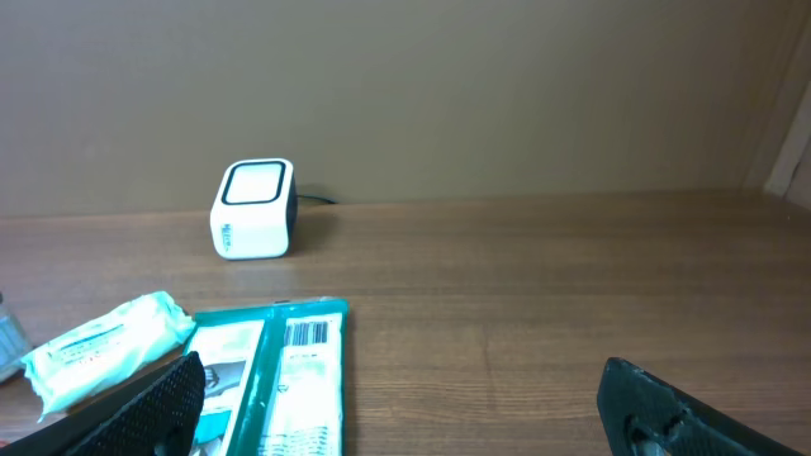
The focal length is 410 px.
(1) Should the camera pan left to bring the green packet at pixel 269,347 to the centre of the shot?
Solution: Yes
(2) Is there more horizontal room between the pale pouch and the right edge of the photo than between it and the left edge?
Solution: Yes
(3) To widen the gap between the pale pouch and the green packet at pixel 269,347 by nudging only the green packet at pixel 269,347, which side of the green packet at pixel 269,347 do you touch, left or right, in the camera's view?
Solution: Left
